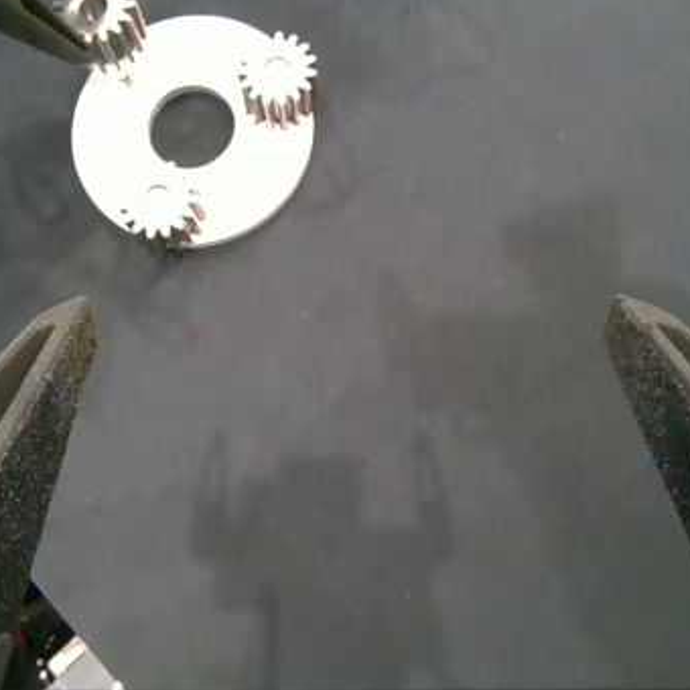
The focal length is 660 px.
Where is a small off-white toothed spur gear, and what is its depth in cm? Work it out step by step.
Pixel: (277, 76)
Edges: (279, 33), (279, 124)
Span in the image = 124 − 33 = 91 px
Real span ≈ 4.8 cm
Distance = focal length × real span / span in the image = 660 × 4.8 / 91 = 34.8 cm
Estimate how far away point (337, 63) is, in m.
0.38
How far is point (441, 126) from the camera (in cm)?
36.7
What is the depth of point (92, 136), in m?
0.37
